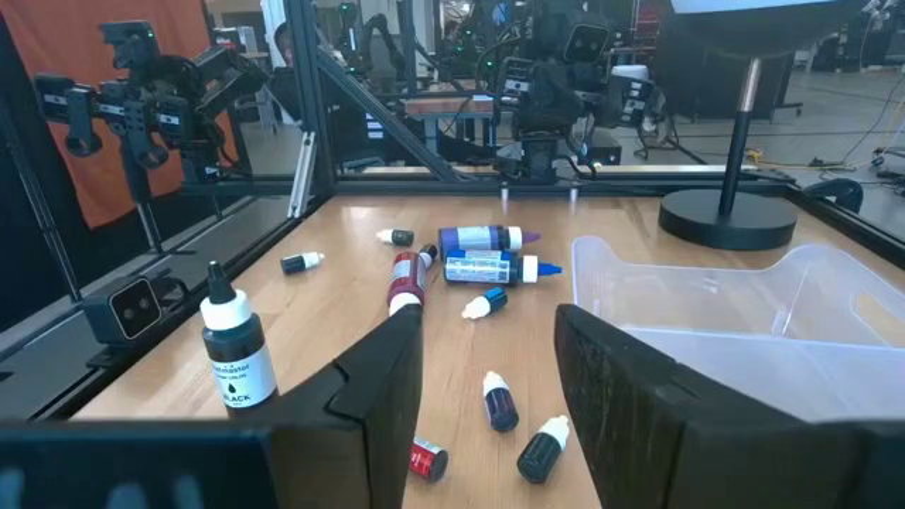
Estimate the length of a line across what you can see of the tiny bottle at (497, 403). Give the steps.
True size ≈ 4.4 cm
Endpoints: (487, 373), (508, 431)
Size in the image = sqrt((508 - 487)^2 + (431 - 373)^2) = 62 px
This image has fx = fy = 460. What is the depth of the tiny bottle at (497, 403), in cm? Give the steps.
Depth = focal length * true size / size in the image = 460 * 4.4 / 62 = 32.6 cm
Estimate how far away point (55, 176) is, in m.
2.423
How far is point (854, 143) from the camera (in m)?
3.711
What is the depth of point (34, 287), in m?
2.366
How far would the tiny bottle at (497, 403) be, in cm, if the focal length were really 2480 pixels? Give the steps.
Depth = focal length * true size / size in the image = 2480 * 4.4 / 62 = 176.0 cm
